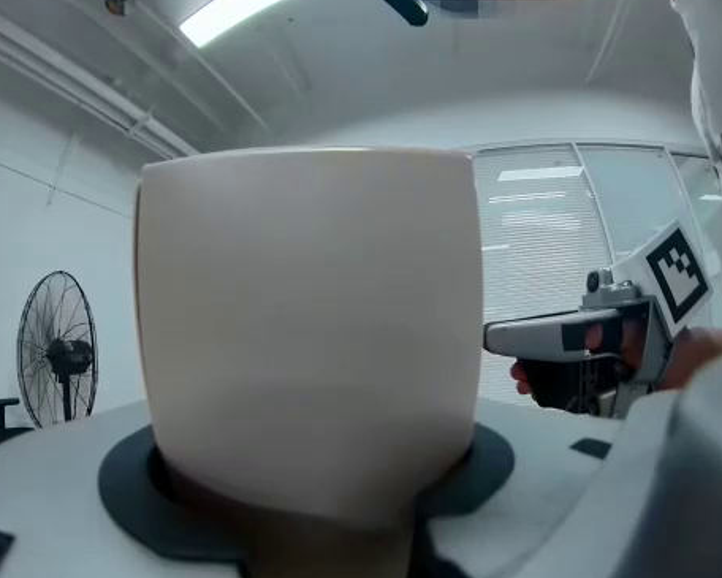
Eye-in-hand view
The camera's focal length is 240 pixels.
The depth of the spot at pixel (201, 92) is 1.69m.
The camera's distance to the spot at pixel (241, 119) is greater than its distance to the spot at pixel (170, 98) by 0.69m.
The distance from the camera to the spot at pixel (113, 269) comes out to 1.36m.
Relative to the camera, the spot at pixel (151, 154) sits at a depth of 1.70m.
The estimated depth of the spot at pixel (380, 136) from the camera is 1.81m.
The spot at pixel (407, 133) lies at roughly 1.77m from the camera.
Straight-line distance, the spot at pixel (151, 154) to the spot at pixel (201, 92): 0.89m.
